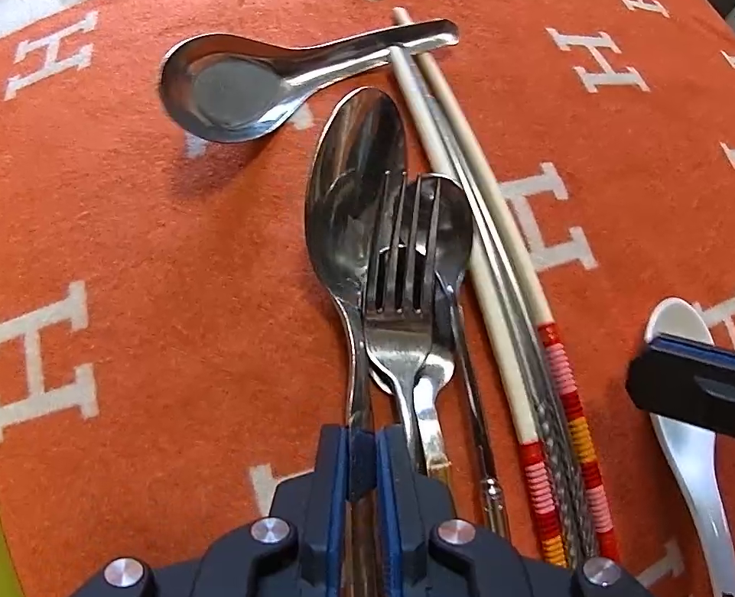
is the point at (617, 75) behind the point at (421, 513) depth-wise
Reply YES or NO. YES
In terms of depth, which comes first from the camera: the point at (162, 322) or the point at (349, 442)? point at (349, 442)
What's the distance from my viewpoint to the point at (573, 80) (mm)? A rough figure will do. 187
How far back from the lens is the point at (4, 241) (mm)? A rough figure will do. 134
